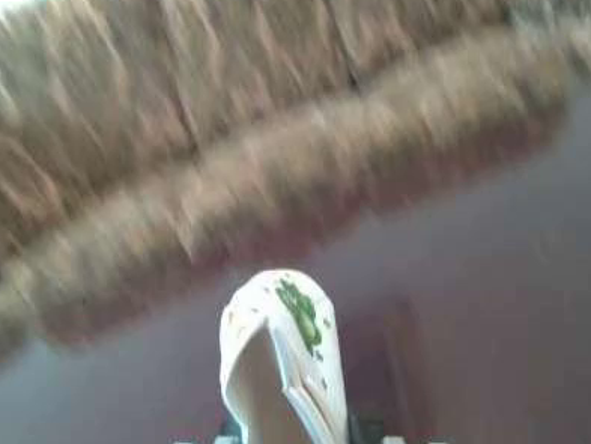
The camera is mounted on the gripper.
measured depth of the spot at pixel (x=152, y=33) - 153.7 centimeters
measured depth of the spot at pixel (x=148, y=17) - 153.6 centimeters
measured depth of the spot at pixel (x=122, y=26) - 151.8 centimeters
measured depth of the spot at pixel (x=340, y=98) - 144.3 centimeters
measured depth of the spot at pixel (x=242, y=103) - 155.0 centimeters
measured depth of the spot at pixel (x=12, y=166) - 128.0 centimeters
